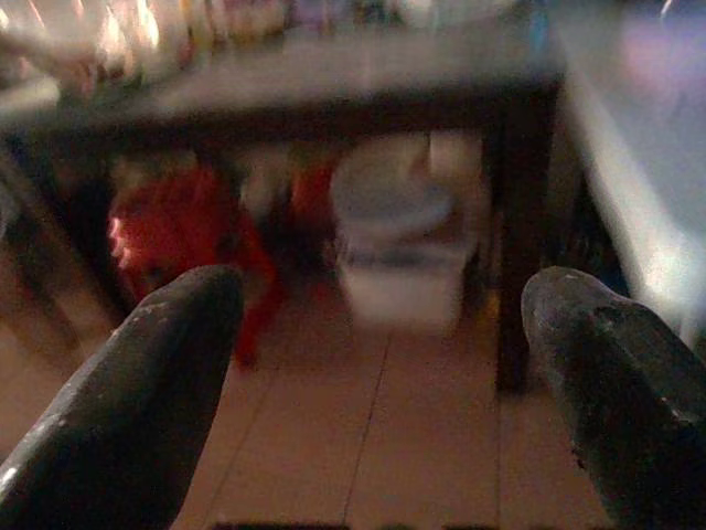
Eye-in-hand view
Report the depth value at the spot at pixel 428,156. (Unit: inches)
43.7 inches
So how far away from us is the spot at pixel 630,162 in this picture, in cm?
30.4 centimetres
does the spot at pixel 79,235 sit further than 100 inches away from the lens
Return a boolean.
false
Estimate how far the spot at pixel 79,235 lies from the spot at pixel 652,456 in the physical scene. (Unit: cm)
116.3 centimetres
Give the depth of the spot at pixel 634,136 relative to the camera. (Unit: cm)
32.9 centimetres
